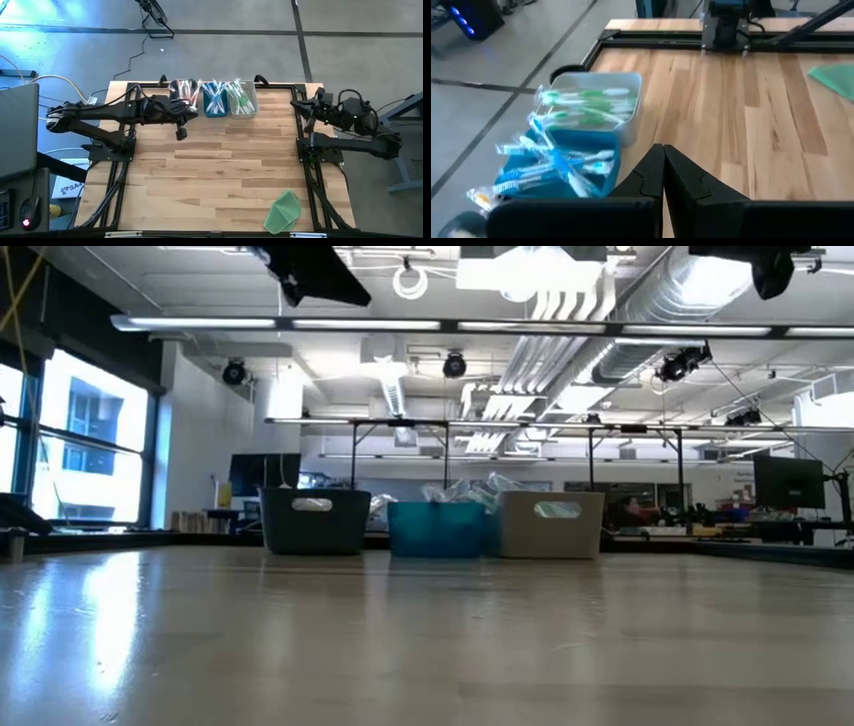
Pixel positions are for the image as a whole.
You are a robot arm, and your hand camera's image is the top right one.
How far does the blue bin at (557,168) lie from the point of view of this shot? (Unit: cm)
approximately 34cm

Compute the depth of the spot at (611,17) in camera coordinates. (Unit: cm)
approximately 274cm

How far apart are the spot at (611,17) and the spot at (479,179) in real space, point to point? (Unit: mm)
approximately 2279mm

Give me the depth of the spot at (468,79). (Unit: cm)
approximately 226cm

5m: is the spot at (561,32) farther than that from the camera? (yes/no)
no

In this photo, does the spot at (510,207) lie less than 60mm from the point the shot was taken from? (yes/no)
yes

